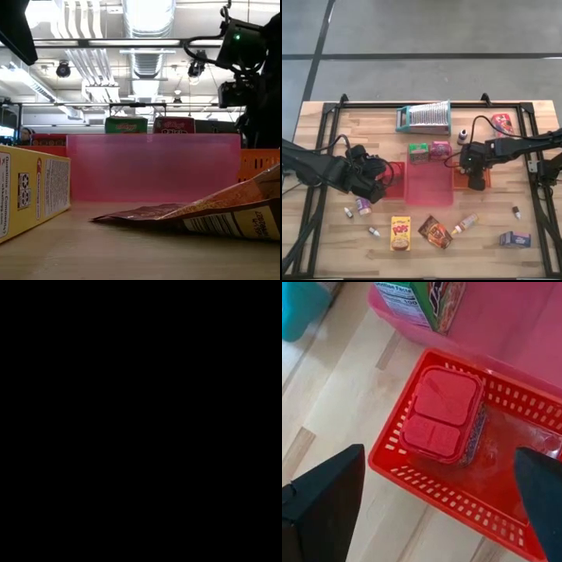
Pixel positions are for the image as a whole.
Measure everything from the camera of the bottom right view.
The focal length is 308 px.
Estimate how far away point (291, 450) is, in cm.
33.8
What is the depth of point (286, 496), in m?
0.068
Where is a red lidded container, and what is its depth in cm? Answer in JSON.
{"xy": [438, 412], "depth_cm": 21.6}
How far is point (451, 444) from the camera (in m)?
0.210
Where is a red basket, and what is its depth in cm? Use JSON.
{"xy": [419, 482], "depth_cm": 25.8}
